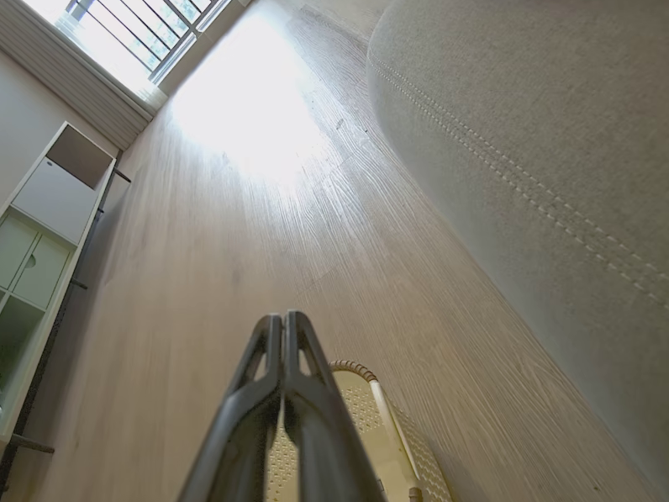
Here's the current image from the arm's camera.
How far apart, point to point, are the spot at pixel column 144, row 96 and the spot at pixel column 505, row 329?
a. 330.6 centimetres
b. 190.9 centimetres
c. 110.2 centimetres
a.
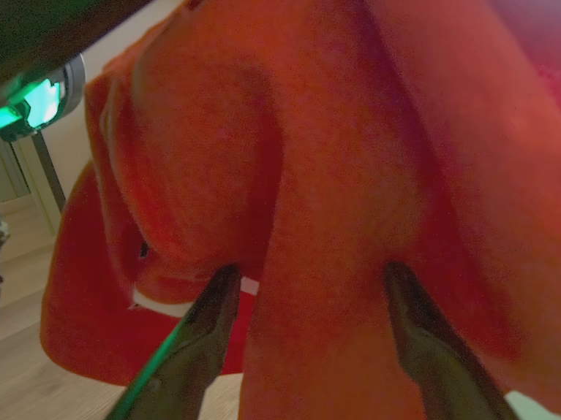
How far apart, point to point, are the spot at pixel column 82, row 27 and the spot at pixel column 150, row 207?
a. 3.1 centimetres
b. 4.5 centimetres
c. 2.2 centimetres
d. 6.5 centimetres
b.
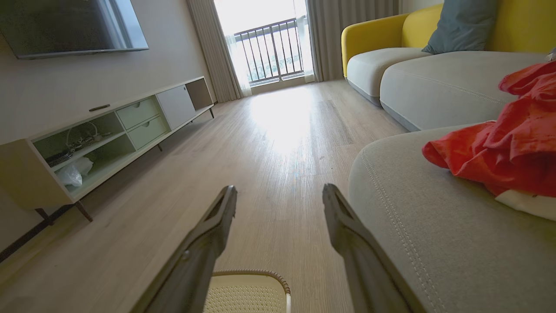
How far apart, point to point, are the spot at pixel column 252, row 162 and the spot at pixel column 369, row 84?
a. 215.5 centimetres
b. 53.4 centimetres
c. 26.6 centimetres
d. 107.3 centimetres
d.
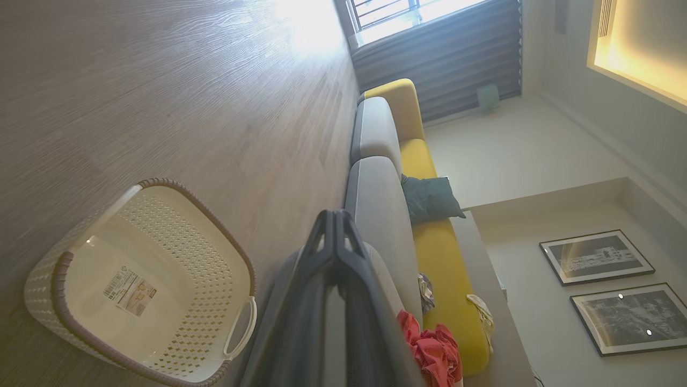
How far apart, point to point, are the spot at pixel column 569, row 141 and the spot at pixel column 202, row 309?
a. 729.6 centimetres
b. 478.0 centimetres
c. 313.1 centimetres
c.
